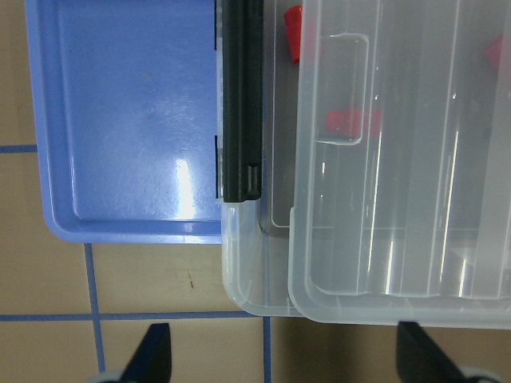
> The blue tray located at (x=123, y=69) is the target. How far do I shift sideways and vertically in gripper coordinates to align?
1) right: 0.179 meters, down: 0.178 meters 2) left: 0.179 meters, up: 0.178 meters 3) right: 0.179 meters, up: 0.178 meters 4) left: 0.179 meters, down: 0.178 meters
2) left: 0.179 meters, up: 0.178 meters
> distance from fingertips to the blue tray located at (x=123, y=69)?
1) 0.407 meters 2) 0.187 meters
1) 0.407 meters
